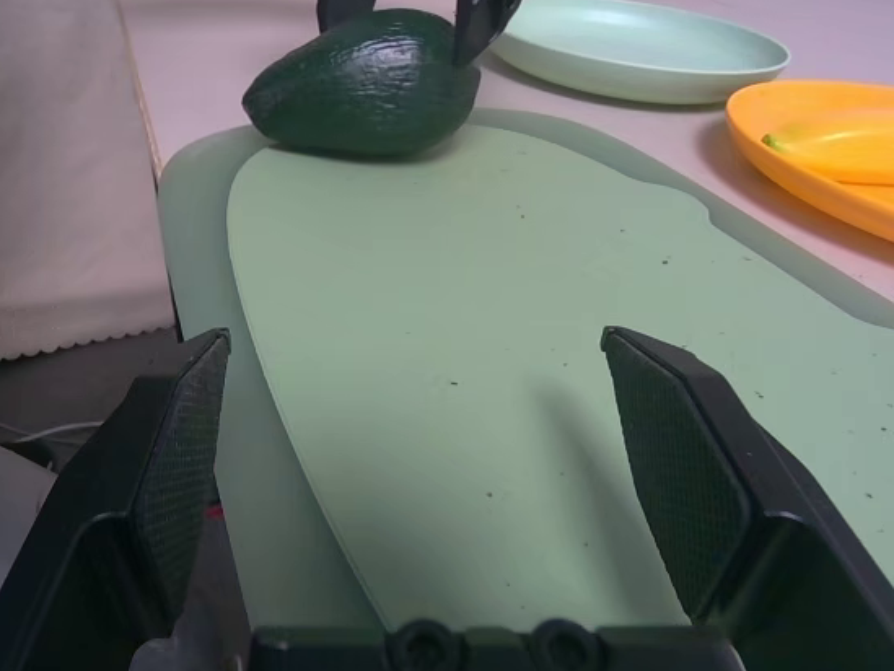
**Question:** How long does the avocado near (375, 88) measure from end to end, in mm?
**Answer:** about 78 mm

